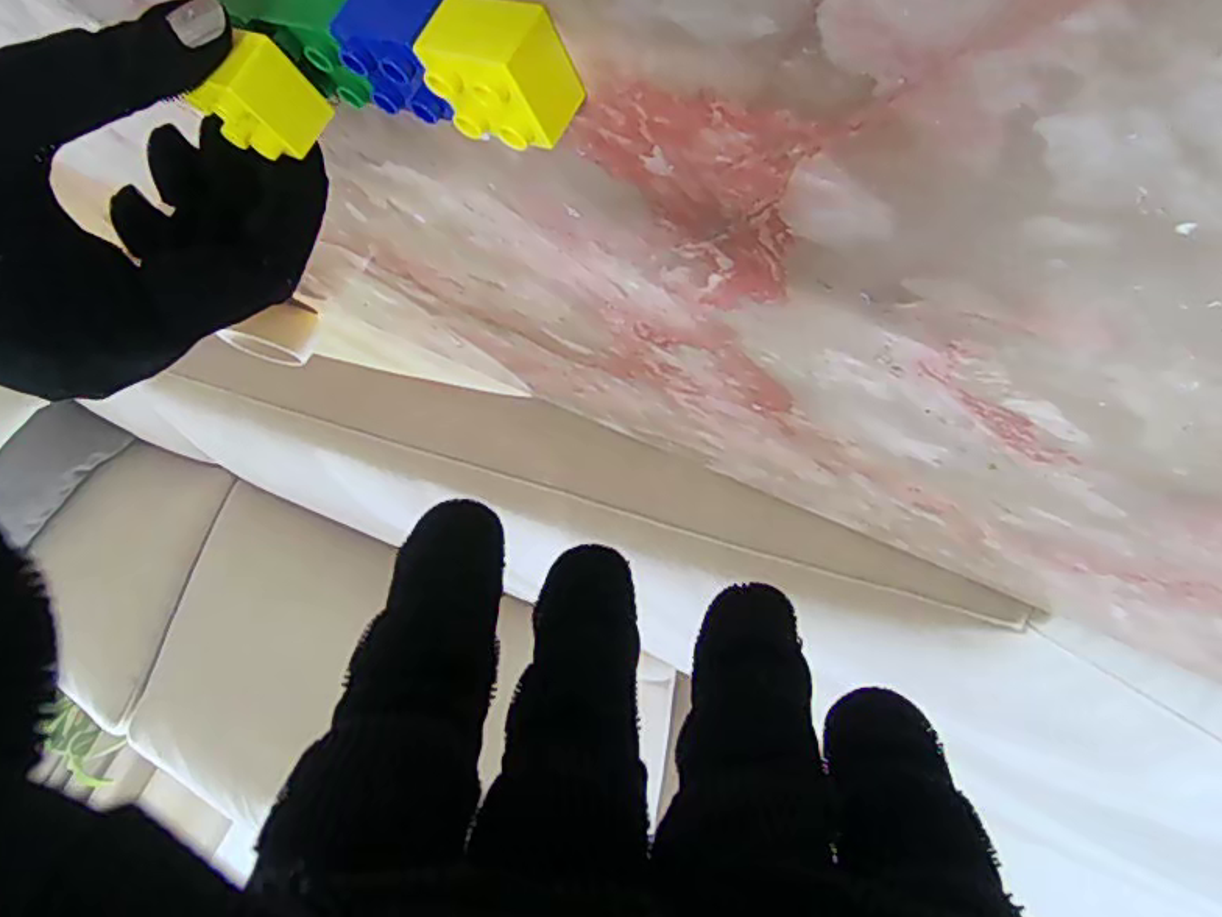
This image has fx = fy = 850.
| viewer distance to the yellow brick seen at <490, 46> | 21 cm |
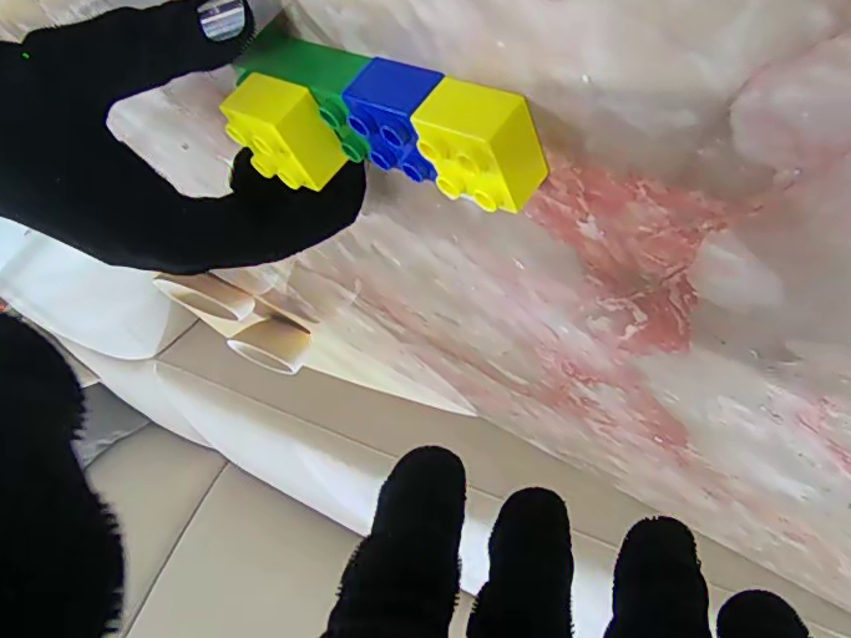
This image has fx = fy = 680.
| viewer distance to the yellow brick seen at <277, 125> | 24 cm |
